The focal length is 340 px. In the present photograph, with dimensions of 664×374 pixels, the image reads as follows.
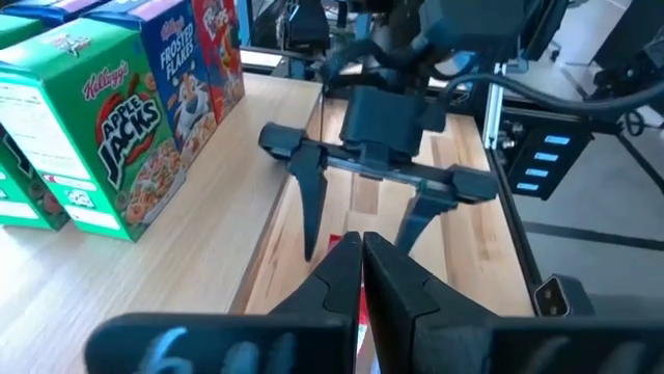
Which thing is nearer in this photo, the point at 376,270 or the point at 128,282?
the point at 376,270

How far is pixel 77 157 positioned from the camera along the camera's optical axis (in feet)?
0.59

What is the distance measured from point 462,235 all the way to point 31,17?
46.4 cm

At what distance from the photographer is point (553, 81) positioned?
3.06 meters

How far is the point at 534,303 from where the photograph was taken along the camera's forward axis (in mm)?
376

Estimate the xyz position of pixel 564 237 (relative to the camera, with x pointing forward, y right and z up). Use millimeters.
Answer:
(1608, 1113, -230)

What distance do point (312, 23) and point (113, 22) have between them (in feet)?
1.44

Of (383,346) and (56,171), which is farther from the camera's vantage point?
(56,171)

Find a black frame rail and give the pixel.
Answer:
[501, 178]

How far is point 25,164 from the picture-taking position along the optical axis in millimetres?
203

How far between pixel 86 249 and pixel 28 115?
0.10m

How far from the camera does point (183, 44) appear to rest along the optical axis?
0.832ft

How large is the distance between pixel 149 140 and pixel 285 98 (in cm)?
19.2

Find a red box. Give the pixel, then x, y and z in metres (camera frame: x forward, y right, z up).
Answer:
(221, 52), at (0.319, -0.108, 0.131)

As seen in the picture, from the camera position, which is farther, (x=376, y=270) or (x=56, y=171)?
(x=56, y=171)

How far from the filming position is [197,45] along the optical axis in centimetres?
27.5

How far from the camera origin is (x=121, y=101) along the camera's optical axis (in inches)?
7.78

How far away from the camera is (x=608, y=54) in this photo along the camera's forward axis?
10.003ft

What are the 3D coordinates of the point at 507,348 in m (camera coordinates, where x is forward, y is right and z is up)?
(0.036, 0.019, -0.017)
